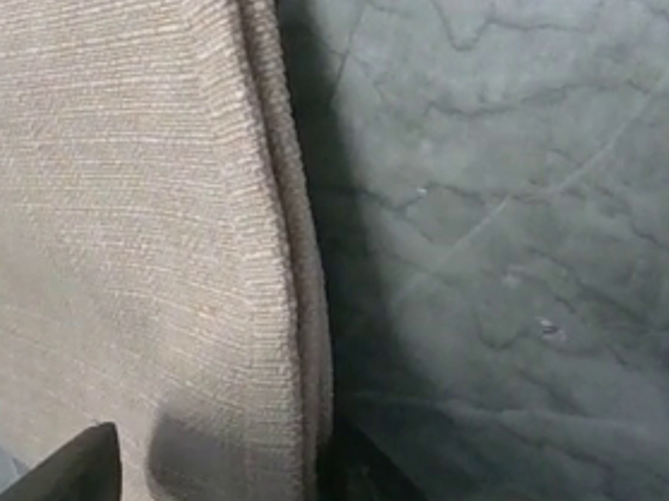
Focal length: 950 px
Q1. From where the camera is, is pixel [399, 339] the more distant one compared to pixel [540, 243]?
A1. Yes

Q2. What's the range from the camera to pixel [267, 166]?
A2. Around 12 cm

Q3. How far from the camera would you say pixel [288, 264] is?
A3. Around 12 cm

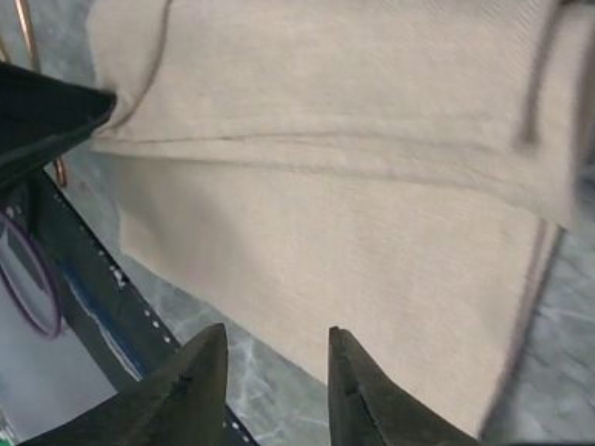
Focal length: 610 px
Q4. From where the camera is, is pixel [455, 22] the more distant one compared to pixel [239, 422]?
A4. No

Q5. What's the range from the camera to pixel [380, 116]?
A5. Around 21 cm

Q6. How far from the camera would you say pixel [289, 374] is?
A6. Around 32 cm

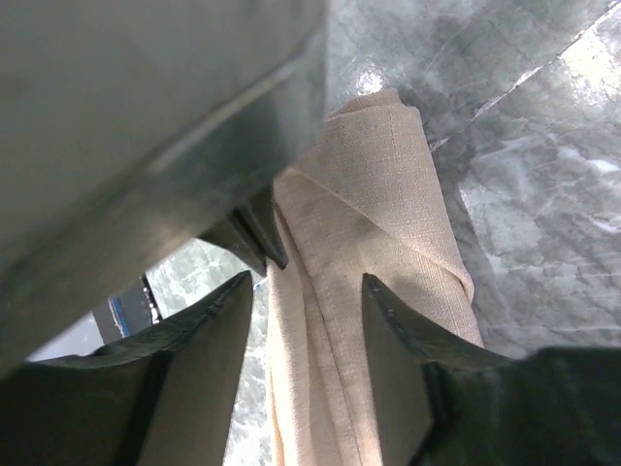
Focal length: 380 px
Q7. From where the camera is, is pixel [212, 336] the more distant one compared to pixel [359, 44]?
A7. No

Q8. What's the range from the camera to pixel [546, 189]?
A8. Around 14 cm

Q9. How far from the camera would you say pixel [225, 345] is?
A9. Around 11 cm

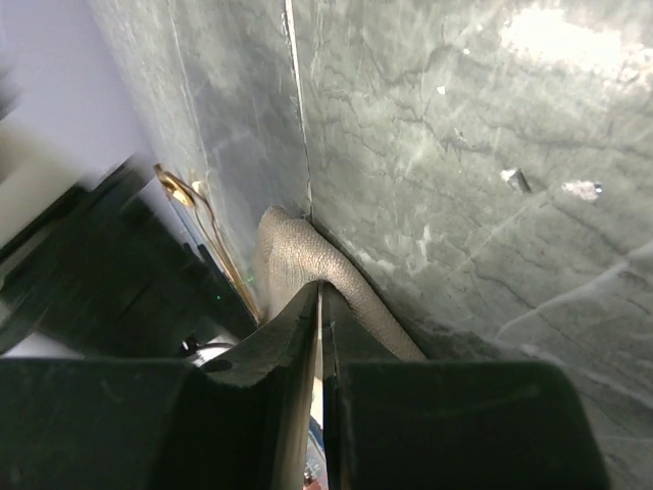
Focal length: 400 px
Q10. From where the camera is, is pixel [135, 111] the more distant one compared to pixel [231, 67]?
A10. Yes

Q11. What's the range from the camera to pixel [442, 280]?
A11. Around 9 cm

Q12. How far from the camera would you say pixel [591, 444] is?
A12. Around 3 cm

